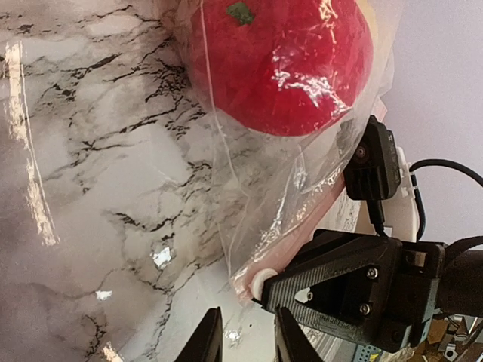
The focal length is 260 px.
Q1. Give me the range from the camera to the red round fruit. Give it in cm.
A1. 7.5 cm.

